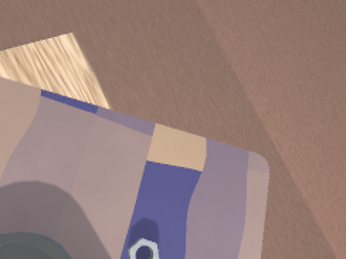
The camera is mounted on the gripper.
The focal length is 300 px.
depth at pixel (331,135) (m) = 1.44
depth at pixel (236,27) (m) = 1.47
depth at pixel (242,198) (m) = 0.25
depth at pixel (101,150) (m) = 0.23
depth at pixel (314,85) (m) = 1.51
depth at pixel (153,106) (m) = 1.24
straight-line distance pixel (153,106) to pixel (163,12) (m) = 0.46
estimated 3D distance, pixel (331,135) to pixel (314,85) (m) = 0.27
